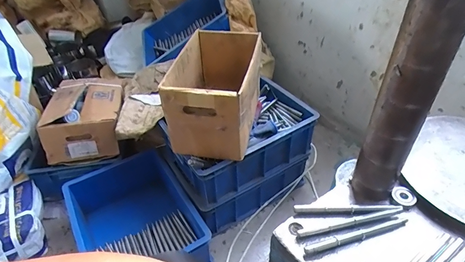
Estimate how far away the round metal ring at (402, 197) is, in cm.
49.8
